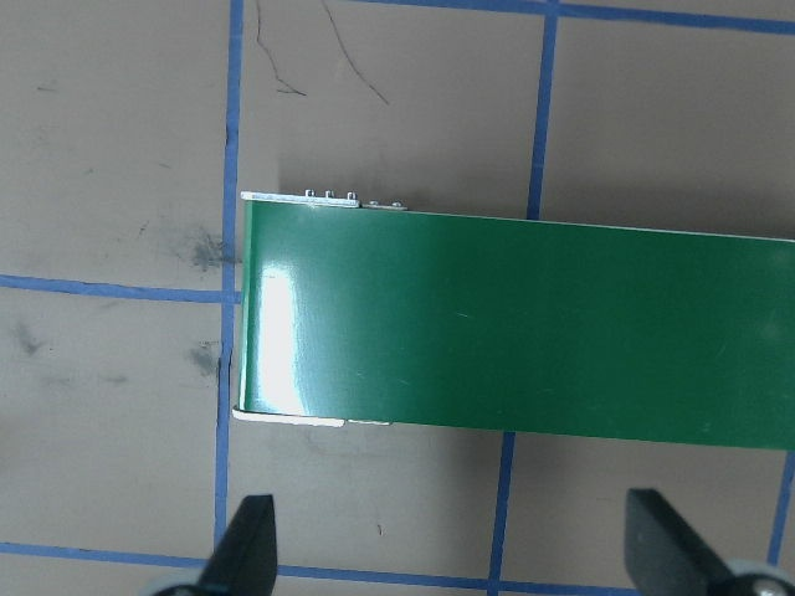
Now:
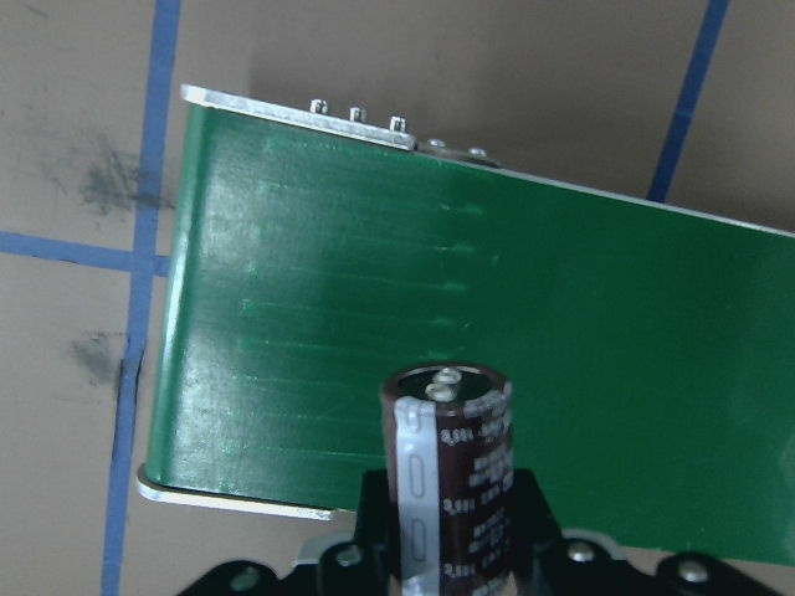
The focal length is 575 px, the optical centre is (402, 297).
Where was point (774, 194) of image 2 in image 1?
[611, 205]
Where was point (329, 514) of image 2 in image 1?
[343, 422]
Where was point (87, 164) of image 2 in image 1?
[194, 243]
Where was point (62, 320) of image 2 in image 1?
[184, 337]
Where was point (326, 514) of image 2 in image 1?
[341, 422]
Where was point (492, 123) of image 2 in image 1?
[420, 188]
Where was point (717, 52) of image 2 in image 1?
[550, 127]
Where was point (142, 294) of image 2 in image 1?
[228, 316]
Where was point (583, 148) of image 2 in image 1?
[478, 195]
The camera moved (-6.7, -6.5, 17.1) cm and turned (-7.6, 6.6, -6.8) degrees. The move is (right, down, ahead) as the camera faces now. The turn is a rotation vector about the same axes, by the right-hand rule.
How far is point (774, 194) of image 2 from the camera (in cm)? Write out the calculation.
Same point in image 1: (611, 205)
Lens distortion: small
With the camera's turn undone = (611, 205) rotated by (7.6, -6.6, 6.8) degrees = (557, 151)
Parallax in x = 557 - 774 = -217 px
Pixels from centre = 557 - 402 = 155 px
Depth = (focal length * move right - pixels from centre * move ahead) / parallax = (575 * (-6.7) - 155 * 17.1) / (-217) = (-3852.5 - 2650.5) / (-217) = -6503 / (-217) = 30.0 cm
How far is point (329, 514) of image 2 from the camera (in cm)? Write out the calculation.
Same point in image 1: (343, 422)
Lens distortion: small
With the camera's turn undone = (343, 422) rotated by (7.6, -6.6, 6.8) degrees = (267, 334)
Parallax in y = 334 - 514 = -180 px
Pixels from centre = 334 - 297 = 37 px
Depth = (focal length * move down - pixels from centre * move ahead) / parallax = (575 * (-6.5) - 37 * 17.1) / (-180) = (-3737.5 - 632.7) / (-180) = -4370.2 / (-180) = 24.3 cm
